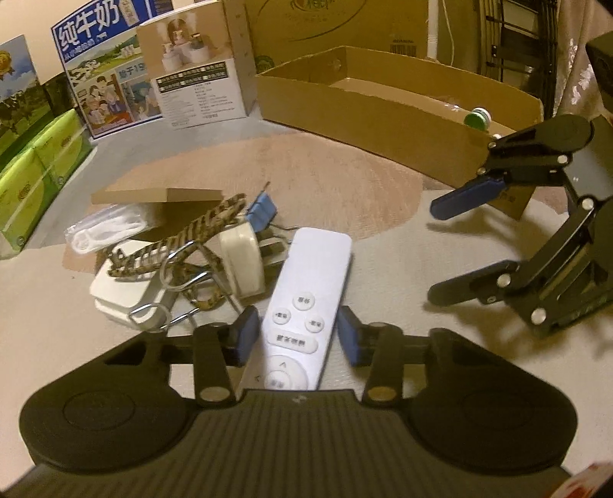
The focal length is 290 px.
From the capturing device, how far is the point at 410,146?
9.51 inches

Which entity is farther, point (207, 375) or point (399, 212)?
point (399, 212)

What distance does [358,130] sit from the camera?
0.270m

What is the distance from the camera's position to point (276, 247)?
17.8 cm

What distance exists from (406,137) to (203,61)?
0.277 metres

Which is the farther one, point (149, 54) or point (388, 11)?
point (388, 11)

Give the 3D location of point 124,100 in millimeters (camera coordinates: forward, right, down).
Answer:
(402, -318, -260)

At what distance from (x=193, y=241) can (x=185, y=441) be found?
0.406 feet

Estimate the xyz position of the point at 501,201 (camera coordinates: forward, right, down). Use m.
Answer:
(0.206, 0.180, -0.037)

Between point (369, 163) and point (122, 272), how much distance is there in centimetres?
23.5

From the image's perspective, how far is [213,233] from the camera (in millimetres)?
157

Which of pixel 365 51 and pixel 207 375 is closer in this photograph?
pixel 207 375

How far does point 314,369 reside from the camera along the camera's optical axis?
5.33 inches

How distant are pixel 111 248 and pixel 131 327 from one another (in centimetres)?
6.7

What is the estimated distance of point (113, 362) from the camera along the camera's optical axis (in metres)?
0.068

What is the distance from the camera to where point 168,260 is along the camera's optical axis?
0.159m

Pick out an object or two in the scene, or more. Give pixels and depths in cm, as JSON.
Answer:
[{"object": "white plug adapter", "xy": [243, 264], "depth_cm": 15.8}, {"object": "open cardboard tray", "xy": [386, 103], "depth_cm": 22.5}, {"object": "white remote control", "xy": [306, 302], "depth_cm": 15.6}, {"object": "white product box", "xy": [195, 65], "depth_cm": 31.2}]

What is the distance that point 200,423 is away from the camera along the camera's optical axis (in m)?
0.049
